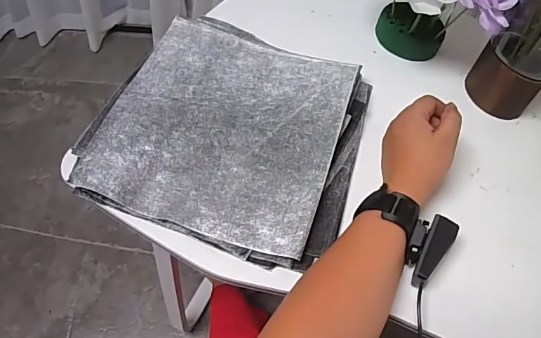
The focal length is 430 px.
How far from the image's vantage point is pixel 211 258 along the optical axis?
40.9cm

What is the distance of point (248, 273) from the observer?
40.4 centimetres

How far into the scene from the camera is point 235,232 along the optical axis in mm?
415

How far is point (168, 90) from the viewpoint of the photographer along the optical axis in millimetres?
501

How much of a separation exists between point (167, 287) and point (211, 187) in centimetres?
49.5

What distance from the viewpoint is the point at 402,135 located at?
16.72 inches

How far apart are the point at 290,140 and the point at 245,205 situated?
0.09m

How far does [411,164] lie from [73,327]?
3.418 ft

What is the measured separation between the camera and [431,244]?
38.3cm

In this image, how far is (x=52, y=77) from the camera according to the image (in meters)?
1.52

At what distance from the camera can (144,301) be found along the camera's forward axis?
1107 mm

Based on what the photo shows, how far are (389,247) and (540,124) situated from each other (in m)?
0.36

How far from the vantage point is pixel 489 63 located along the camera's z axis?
0.51 m

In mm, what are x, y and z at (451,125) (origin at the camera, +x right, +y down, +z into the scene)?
(183, -48, 416)

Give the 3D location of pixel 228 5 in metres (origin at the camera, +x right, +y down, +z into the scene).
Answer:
(-0.073, -0.245, 0.620)

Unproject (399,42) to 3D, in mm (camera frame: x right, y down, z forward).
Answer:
(173, -181, 570)

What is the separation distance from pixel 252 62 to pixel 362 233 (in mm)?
276
